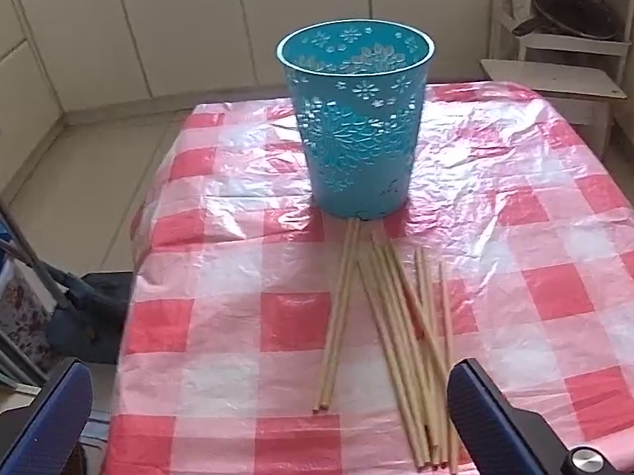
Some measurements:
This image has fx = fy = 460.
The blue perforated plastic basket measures 10.7 cm across.
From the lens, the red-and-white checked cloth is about 32.4 cm away.
